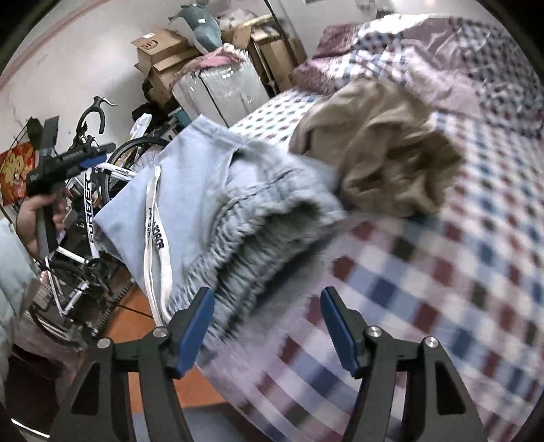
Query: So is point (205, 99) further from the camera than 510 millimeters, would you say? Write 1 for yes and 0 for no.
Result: 1
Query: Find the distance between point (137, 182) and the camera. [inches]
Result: 11
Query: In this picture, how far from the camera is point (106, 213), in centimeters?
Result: 25
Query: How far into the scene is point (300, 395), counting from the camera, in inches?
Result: 6
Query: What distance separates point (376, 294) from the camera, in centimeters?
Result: 16
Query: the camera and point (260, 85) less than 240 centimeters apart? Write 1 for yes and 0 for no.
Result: 1
